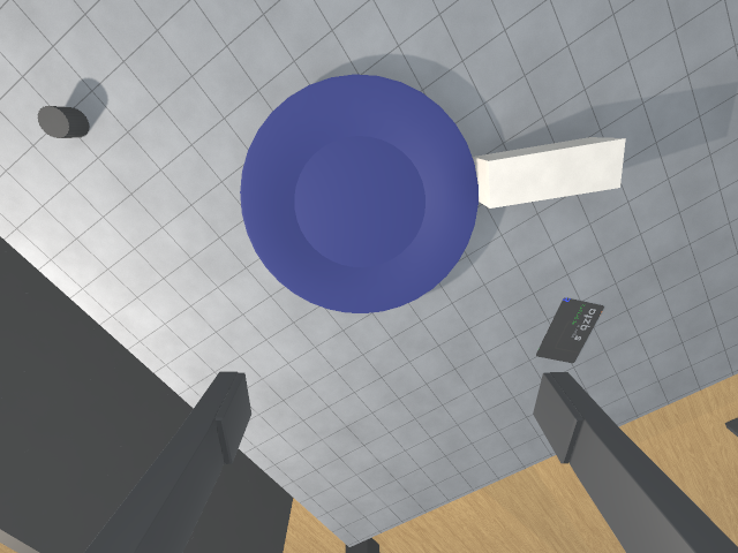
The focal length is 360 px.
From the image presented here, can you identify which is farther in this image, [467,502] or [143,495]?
[467,502]

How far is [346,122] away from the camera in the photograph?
1.117 ft

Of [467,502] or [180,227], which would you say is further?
[467,502]

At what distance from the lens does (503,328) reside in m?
0.441

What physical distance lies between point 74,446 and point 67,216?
0.327 meters

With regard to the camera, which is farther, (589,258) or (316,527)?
(316,527)

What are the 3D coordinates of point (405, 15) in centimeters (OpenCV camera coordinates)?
(3.2, -23.2, 31.5)

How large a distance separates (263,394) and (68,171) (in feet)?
1.088

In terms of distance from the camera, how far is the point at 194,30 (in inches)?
12.49

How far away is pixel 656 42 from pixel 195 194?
18.36 inches

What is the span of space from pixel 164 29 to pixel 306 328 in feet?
1.071

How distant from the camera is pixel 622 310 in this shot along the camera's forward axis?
0.434 metres

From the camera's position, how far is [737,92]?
0.343 m

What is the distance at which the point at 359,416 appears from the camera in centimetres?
49.1

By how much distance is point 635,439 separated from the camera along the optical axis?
1530 millimetres

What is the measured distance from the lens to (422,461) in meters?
0.526

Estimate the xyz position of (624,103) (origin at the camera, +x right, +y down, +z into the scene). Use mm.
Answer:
(248, -169, 345)

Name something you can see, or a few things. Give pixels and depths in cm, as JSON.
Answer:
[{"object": "cap", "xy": [62, 122], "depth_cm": 32.0}, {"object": "card", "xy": [570, 330], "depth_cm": 44.2}, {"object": "block", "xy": [549, 171], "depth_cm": 31.9}, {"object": "plate", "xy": [359, 194], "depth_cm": 37.1}]
